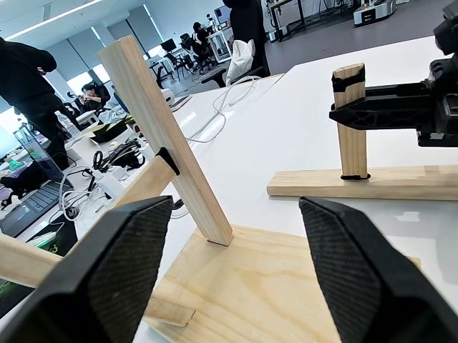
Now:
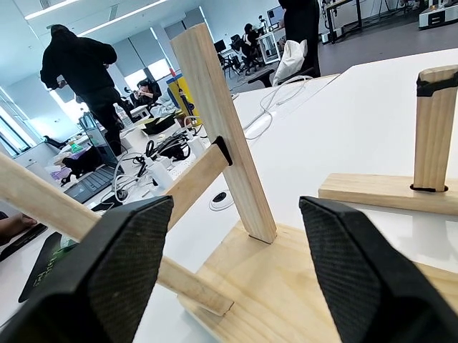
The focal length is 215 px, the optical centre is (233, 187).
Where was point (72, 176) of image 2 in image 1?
[14, 197]
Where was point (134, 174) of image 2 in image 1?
[85, 189]
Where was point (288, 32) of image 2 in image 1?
[235, 32]
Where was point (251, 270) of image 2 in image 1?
[211, 275]
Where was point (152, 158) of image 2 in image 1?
[102, 169]
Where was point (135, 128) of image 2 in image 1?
[83, 137]
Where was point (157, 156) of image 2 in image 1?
[108, 167]
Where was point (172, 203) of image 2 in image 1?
on the gripper
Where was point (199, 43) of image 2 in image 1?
[126, 56]
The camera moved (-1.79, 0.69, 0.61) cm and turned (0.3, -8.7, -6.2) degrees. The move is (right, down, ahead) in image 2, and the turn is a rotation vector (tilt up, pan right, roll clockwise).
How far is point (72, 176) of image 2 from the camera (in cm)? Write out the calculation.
Same point in image 1: (14, 197)
Lens distortion: small
With the camera's turn undone = (14, 197) rotated by (-0.3, 8.7, 6.2) degrees = (72, 178)
Parallax in y = 178 − 176 = 2 px, too small to triangulate
Estimated depth ≈ 110.7 cm
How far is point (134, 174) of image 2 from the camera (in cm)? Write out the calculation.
Same point in image 1: (85, 189)
Lens distortion: small
With the camera's turn undone = (85, 189) rotated by (-0.3, 8.7, 6.2) degrees = (129, 177)
Parallax in x = 129 − 134 = -5 px, too small to triangulate
Estimated depth ≈ 76.9 cm
